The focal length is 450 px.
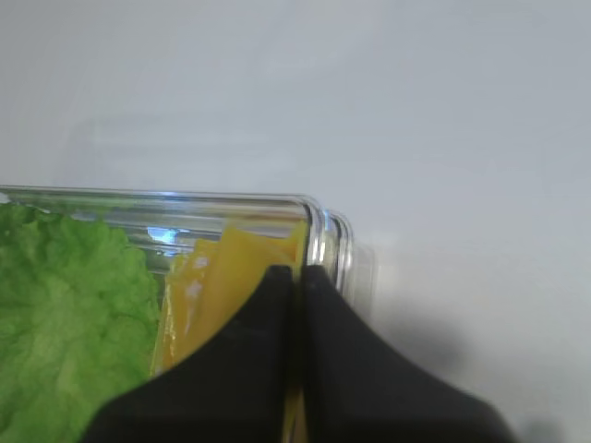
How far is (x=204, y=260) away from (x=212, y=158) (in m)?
0.077

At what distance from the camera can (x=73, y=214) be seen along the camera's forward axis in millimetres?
230

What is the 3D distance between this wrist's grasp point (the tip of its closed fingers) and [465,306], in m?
0.082

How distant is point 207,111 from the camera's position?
25.5 centimetres

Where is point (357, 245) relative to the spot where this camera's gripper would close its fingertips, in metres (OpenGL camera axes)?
(0.027, 0.009, -0.075)

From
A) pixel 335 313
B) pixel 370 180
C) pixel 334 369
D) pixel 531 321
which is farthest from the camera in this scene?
pixel 370 180

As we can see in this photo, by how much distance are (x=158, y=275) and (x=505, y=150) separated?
0.514 feet

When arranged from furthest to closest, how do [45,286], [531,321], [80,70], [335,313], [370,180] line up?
[80,70], [45,286], [370,180], [531,321], [335,313]

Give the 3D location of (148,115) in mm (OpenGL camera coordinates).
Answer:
(-91, 56, -276)

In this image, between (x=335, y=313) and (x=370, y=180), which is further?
(x=370, y=180)

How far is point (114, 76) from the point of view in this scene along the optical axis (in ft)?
0.981

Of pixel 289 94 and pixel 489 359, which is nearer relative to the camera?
pixel 489 359

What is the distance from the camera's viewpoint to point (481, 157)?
18.2cm

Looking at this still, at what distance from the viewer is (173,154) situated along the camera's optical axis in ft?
0.851

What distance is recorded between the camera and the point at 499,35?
0.624 ft

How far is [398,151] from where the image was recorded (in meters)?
0.198

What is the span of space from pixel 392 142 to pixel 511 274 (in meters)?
0.073

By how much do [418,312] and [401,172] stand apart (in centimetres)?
5.9

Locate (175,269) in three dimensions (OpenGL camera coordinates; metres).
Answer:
(-0.053, -0.027, -0.194)

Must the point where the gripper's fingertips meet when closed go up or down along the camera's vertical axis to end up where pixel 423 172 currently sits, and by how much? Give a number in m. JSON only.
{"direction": "up", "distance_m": 0.040}

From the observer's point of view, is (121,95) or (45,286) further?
(121,95)

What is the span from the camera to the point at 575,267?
0.159m

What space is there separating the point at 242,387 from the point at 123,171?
240mm

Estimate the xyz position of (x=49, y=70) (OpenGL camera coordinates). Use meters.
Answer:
(-0.183, 0.101, -0.334)

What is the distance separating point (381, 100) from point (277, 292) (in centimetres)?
13.5

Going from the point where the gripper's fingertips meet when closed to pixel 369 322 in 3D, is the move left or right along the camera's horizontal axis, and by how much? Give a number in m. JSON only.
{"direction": "right", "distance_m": 0.030}

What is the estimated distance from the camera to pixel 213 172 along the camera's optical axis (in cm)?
24.3
